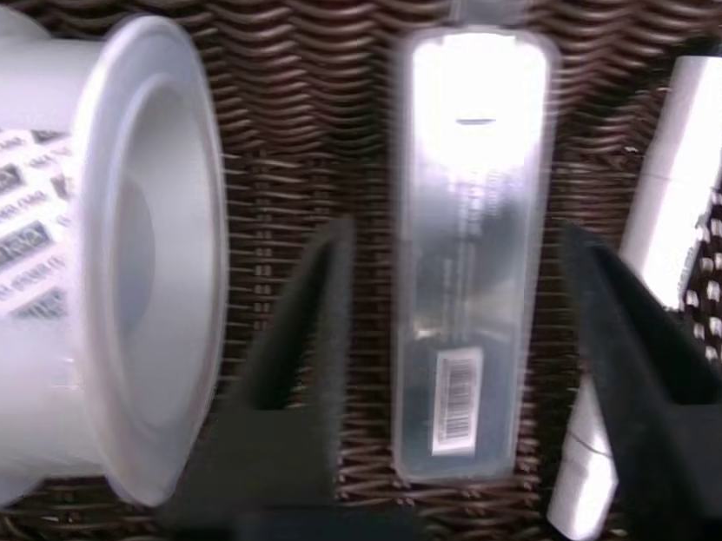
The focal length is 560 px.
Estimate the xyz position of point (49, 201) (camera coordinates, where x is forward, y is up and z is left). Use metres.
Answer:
(0.093, 0.011, 0.049)

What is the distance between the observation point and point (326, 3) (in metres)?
0.135

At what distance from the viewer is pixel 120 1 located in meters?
0.140

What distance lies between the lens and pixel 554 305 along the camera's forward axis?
7.71 inches

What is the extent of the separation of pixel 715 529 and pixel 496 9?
11.6 centimetres

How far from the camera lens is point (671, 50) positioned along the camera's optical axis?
0.141 meters

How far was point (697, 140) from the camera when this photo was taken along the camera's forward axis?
0.451 feet

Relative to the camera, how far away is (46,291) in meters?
0.092

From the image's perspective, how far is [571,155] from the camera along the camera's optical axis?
19.5 centimetres

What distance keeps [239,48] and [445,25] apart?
0.056m

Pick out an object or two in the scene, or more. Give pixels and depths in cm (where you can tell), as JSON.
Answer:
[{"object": "white pen", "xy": [682, 168], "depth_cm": 14.0}, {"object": "barcode", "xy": [457, 402]}, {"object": "white tape roll", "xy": [31, 247], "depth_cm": 9.2}]

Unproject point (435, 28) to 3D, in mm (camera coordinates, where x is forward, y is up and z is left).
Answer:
(136, 60, -19)

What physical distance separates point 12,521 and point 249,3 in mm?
170

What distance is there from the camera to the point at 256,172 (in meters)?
0.201

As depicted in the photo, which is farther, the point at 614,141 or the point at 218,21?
the point at 614,141

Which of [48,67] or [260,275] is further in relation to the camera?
[260,275]

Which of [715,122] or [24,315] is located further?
[715,122]

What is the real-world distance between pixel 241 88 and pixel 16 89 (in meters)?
0.079
